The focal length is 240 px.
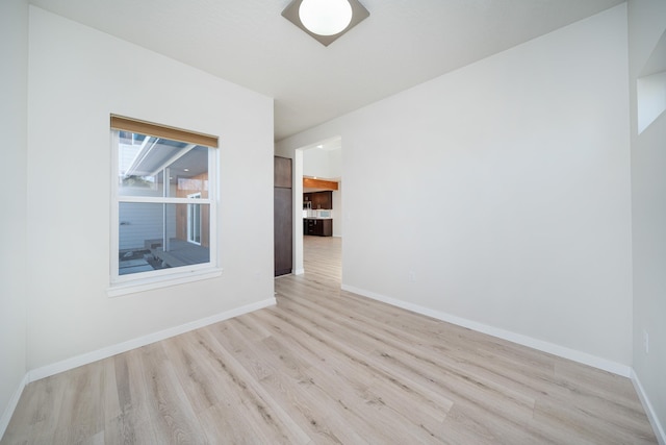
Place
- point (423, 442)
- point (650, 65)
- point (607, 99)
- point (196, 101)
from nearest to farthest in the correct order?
point (423, 442)
point (650, 65)
point (607, 99)
point (196, 101)

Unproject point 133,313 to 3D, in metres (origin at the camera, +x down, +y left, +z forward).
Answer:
(0.81, 1.78, 2.13)

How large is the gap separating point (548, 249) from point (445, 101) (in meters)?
1.77

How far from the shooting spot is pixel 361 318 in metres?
2.73

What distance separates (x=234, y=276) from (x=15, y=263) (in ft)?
5.27

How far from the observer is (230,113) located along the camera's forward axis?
9.03ft

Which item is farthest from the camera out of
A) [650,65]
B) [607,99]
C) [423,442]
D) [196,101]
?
[196,101]

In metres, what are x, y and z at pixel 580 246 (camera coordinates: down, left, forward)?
(0.19, -1.98, 1.91)

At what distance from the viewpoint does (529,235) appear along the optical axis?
214 centimetres

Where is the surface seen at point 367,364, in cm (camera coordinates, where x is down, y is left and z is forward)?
(113, -28, 190)

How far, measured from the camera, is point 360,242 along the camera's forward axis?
356 cm

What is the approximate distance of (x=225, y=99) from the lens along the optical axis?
8.87 feet

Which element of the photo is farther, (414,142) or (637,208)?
(414,142)

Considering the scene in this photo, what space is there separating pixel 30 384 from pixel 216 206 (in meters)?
1.86

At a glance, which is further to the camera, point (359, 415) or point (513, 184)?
point (513, 184)

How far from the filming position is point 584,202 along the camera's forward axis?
6.19 feet

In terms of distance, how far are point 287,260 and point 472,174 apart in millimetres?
3440

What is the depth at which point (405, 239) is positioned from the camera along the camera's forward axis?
9.95 ft

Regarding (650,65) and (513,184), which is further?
(513,184)

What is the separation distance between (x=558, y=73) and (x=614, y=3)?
0.46 metres

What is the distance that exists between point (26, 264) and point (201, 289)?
4.01 ft

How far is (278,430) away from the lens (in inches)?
51.9

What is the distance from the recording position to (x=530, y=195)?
2127mm
